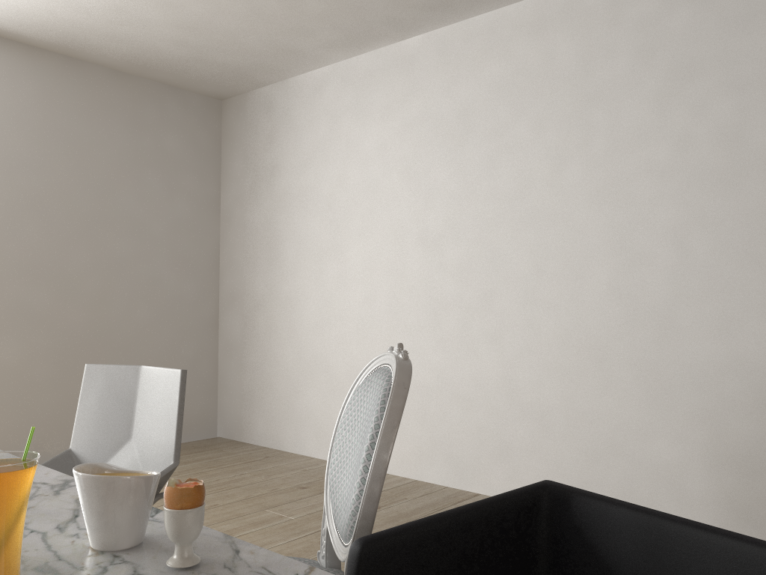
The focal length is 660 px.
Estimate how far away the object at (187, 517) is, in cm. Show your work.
Edges: (184, 480), (184, 568)
True size ~ 10.7 cm
Size in pixels = 568 - 480 = 88 px
Distance from the camera = focal length * true size / size in pixels = 660 * 10.7 / 88 = 80.2 cm
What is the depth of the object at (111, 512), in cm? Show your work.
Edges: (106, 463), (106, 550)
True size ~ 12.1 cm
Size in pixels = 550 - 463 = 87 px
Distance from the camera = focal length * true size / size in pixels = 660 * 12.1 / 87 = 91.8 cm
